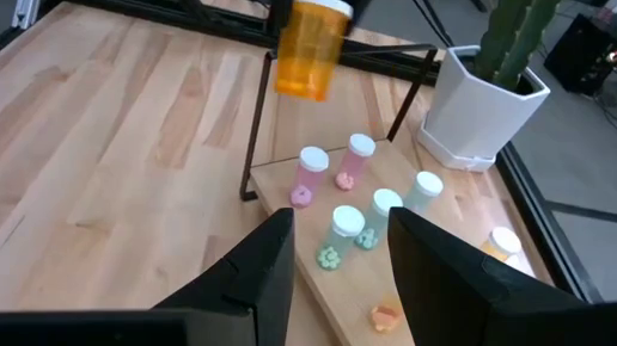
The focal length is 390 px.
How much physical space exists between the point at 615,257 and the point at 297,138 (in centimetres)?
202.6

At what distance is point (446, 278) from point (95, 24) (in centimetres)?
68.9

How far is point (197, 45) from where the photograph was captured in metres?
0.634

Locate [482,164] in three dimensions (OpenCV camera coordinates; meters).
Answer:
(0.254, -0.013, 0.562)

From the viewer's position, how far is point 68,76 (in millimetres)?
500

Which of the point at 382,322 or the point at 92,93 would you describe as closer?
the point at 382,322

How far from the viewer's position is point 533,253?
483 mm

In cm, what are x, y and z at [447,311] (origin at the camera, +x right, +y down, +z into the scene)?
(2.7, 2.7, 7.5)

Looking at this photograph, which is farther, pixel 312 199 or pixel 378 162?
pixel 378 162

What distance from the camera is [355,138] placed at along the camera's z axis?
0.381 metres

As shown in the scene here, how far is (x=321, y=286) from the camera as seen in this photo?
32.9cm

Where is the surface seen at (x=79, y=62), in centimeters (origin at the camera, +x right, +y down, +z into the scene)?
(-31.3, -15.2, 52.6)

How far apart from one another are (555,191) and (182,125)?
2.193m

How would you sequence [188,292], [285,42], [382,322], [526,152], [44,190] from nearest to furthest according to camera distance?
[188,292], [285,42], [382,322], [44,190], [526,152]

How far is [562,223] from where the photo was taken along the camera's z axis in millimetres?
1906

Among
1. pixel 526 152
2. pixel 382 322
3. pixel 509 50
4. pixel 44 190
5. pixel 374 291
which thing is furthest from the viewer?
pixel 526 152

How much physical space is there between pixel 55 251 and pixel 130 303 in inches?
3.32

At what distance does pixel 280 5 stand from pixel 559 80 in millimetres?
3615

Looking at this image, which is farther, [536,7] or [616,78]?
[616,78]

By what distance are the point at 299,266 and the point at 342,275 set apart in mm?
39

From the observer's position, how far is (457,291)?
7.1 centimetres

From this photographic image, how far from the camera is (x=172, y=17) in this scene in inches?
25.59

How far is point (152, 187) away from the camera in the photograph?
1.352 ft
